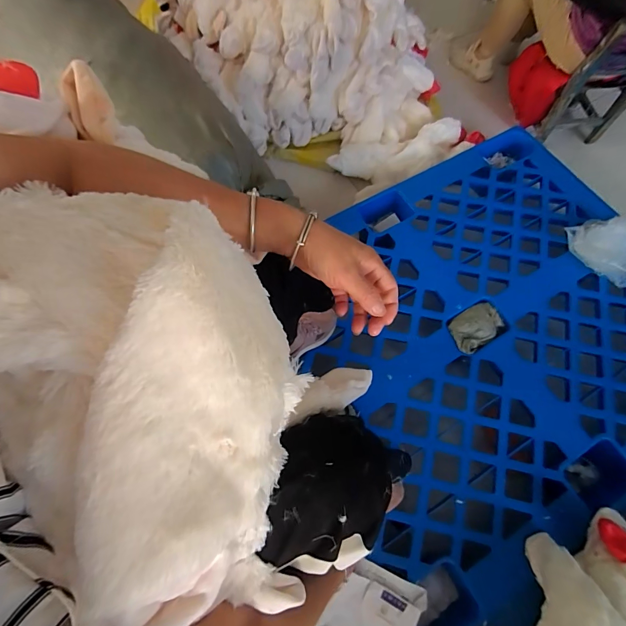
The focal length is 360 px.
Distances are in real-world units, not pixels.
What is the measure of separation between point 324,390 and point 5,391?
262 millimetres

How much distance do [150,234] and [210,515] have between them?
180mm

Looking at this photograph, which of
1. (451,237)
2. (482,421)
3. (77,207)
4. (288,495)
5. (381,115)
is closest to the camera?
(77,207)

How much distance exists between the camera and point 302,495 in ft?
1.01

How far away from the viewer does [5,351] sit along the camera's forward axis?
0.20 metres

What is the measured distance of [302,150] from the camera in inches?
52.35

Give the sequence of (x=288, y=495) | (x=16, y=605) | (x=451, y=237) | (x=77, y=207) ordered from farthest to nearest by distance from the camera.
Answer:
(x=451, y=237) > (x=288, y=495) > (x=77, y=207) > (x=16, y=605)

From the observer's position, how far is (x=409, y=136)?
126.3 cm

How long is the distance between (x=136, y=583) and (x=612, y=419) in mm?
1062

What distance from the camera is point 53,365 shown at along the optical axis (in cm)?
20.8

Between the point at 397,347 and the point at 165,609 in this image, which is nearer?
the point at 165,609

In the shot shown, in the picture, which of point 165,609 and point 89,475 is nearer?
point 89,475

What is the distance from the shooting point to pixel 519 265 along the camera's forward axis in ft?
3.32

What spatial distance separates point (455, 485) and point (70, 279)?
2.755 ft

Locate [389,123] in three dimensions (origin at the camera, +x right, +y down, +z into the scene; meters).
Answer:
(0.271, -0.657, 1.251)

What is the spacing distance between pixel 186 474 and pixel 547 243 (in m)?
1.18

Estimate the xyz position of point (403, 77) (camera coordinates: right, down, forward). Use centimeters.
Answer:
(31.9, -81.3, 124.7)

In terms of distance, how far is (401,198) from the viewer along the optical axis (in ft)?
3.63

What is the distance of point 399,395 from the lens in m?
0.87

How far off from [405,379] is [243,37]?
1.25 metres

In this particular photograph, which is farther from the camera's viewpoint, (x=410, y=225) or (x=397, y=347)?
(x=410, y=225)

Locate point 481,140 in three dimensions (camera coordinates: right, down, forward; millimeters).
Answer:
(587, -597, 1224)

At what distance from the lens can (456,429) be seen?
2.722 feet
